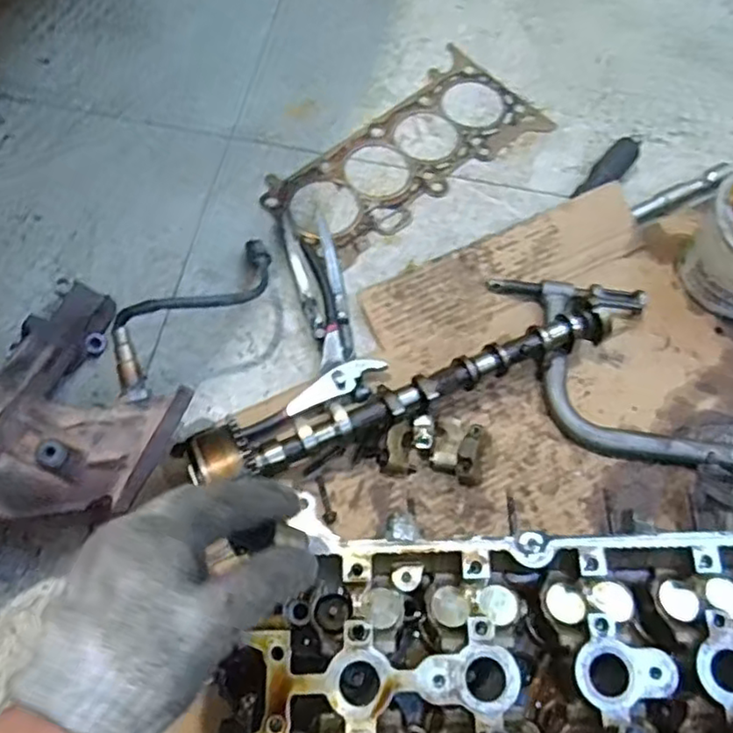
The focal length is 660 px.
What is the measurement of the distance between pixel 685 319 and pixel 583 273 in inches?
4.22

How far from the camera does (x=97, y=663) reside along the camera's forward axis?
269 millimetres

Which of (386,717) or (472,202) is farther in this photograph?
(472,202)

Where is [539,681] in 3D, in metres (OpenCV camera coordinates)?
(0.118, 0.215, 0.449)

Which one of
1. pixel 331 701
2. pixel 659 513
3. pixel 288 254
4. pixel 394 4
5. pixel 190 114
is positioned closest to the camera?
pixel 331 701

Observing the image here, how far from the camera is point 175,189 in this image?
2.274ft

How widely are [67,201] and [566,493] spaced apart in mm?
567

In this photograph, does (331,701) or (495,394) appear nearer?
(331,701)

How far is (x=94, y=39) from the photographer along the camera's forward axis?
0.777m

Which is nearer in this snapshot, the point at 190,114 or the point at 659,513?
the point at 659,513

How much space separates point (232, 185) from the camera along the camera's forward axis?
697 millimetres

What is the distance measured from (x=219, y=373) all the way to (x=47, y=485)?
0.636 ft

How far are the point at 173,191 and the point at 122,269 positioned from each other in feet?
0.341

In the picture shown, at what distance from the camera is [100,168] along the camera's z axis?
69.6cm

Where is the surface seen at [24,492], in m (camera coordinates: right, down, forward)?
(-0.230, 0.085, 0.442)

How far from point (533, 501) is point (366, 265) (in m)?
0.278

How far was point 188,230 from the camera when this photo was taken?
67.3cm

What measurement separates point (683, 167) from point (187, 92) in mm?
564

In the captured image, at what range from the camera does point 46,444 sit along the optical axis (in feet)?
1.413

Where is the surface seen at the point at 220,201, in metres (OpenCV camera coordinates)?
(-0.153, -0.173, 0.689)

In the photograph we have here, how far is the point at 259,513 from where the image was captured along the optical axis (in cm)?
34.4

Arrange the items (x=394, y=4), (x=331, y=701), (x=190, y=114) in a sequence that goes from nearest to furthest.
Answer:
(x=331, y=701) → (x=190, y=114) → (x=394, y=4)

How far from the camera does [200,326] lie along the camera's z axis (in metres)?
0.624
